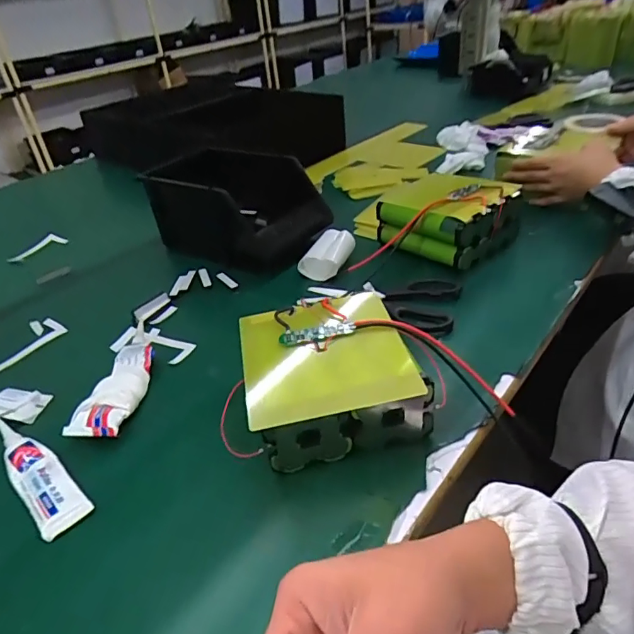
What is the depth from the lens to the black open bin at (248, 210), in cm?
74.1
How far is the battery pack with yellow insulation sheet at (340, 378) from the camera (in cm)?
44.0
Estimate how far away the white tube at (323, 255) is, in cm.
68.0
